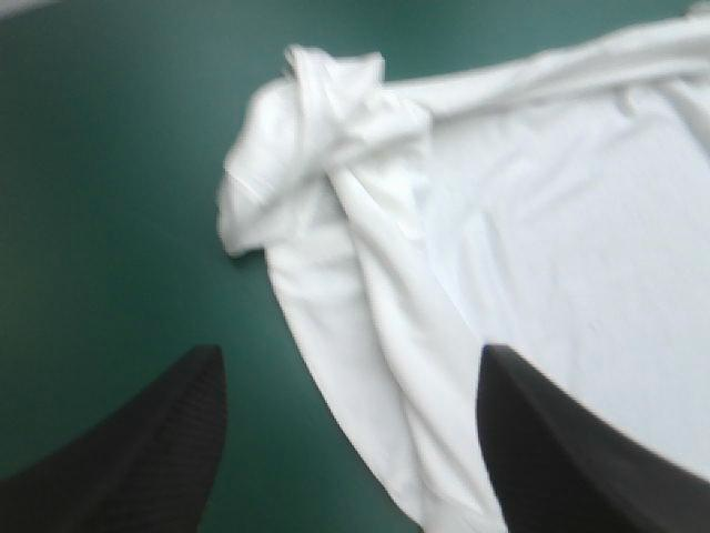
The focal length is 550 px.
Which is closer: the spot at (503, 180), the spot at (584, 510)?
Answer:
the spot at (584, 510)
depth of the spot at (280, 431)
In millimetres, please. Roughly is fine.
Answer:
approximately 344 mm
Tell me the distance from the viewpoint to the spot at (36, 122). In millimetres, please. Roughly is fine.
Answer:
approximately 408 mm
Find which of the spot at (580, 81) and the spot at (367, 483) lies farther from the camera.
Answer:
the spot at (580, 81)
